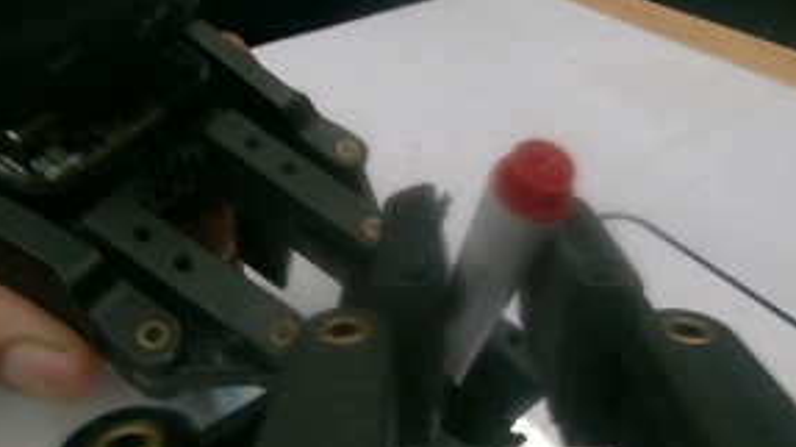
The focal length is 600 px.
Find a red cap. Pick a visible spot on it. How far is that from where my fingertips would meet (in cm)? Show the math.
Where the fingertips would meet: at (478, 265), depth ≈ 11.2 cm
Red cap: at (536, 181), depth ≈ 7.7 cm
Forward = object depth − fingertip depth = 7.7 − 11.2 = -3.5 cm
Right of the fingertips ≈ 0.5 cm
Down from the fingertips ≈ -1.3 cm
Straight-line distance = √(forward² + right² + down²) = √((-3.5)² + 0.5² + (-1.3)²) = 3.8 cm
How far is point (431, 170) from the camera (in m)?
0.317
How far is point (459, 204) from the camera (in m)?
0.295
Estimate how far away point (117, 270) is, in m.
0.113
